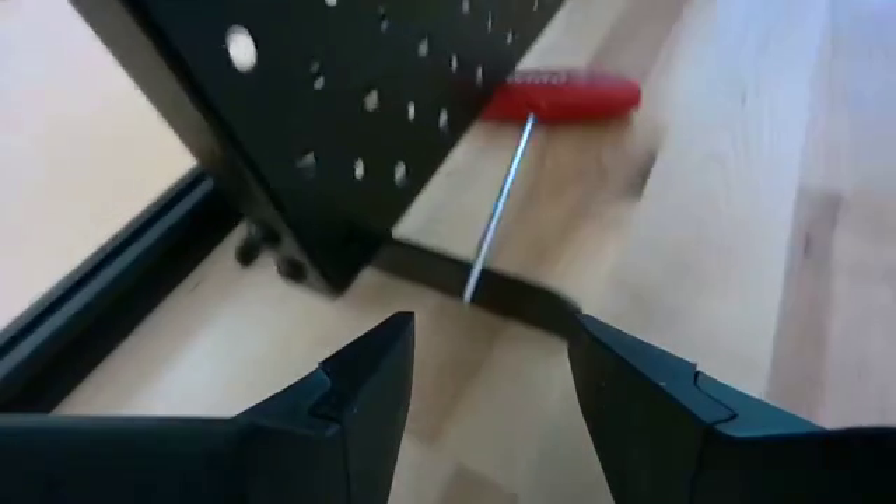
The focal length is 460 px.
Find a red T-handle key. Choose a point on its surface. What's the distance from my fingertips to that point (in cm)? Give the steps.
Where the fingertips would meet: pixel (493, 337), depth ≈ 11.0 cm
Red T-handle key: pixel (564, 95), depth ≈ 18.6 cm
Ahead = object depth − fingertip depth = 18.6 − 11.0 = 7.6 cm
Right of the fingertips ≈ 3.6 cm
Down from the fingertips ≈ -8.6 cm
Straight-line distance = √(ahead² + right² + down²) = √(7.6² + 3.6² + (-8.6)²) = 12.0 cm
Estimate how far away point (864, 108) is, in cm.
17.8
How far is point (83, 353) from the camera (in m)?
0.142
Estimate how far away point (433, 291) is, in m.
0.153
